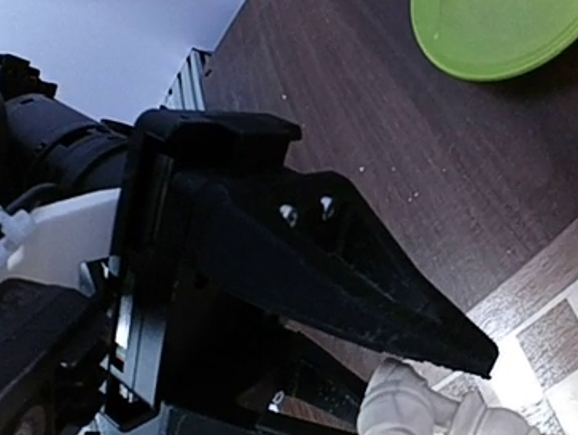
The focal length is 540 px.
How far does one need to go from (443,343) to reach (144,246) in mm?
79

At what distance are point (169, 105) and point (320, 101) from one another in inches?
14.73

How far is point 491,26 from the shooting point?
0.285m

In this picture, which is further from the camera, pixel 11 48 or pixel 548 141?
pixel 11 48

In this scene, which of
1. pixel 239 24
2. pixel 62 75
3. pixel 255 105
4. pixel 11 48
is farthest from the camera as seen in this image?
pixel 62 75

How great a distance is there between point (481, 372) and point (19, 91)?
21.6 centimetres

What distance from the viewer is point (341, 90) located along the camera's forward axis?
41.0 centimetres

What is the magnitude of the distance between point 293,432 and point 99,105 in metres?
0.731

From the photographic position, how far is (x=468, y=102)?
302 millimetres

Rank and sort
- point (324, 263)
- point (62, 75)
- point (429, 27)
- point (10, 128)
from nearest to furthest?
point (324, 263) < point (10, 128) < point (429, 27) < point (62, 75)

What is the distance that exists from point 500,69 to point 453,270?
11.4 cm

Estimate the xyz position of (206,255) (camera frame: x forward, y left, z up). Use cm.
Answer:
(12.8, 2.0, -0.9)

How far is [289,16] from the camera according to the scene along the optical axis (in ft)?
1.663

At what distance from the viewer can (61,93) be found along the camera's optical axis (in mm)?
742

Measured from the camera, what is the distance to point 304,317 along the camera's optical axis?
12.4 centimetres

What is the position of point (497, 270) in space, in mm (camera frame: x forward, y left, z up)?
(267, -108, -28)

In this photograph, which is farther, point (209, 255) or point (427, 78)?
point (427, 78)

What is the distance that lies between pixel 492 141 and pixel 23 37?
0.632m

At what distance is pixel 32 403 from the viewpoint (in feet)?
0.297

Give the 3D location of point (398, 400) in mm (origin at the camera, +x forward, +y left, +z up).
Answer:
(114, -24, -41)

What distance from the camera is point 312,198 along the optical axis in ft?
0.501

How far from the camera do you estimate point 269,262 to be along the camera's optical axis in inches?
4.85
